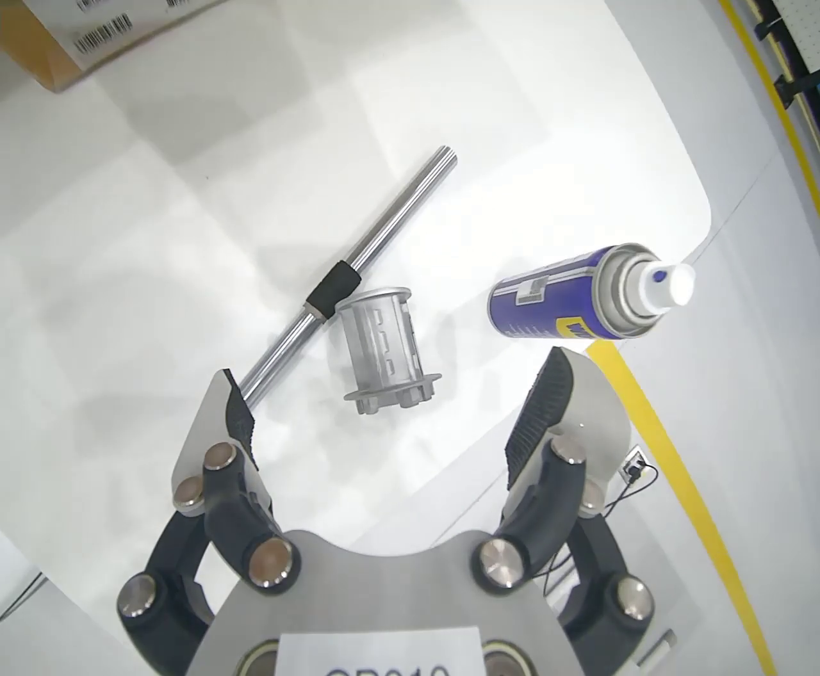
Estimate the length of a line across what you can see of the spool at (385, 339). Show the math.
Actual span ≈ 7.2 cm
Edge pixels: (377, 290), (397, 404)
Apparent span = √((397 - 377)² + (404 - 290)²) = 116 px
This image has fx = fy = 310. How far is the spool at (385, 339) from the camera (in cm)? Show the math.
Distance from the camera = focal length · actual span / apparent span = 310 · 7.2 / 116 = 19.2 cm
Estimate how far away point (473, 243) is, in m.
0.233
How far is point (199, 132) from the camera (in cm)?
18.6
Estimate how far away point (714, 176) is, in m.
1.114
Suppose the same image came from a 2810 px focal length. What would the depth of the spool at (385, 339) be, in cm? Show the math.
Distance from the camera = focal length · actual span / apparent span = 2810 · 7.2 / 116 = 174.4 cm
